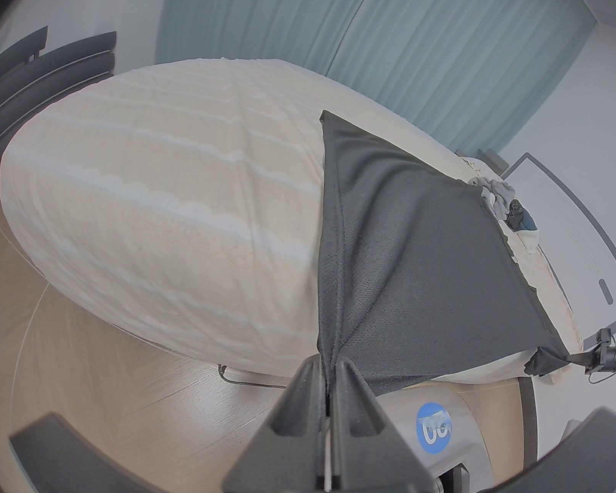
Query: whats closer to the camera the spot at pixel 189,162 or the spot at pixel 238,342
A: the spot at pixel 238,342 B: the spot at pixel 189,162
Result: B
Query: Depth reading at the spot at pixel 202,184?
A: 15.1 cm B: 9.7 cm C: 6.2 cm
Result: A
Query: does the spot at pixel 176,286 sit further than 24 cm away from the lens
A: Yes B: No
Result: B
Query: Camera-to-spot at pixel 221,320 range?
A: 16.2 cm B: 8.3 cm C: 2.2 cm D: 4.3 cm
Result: A
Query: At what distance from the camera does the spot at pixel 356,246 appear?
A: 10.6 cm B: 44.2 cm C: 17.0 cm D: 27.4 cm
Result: C
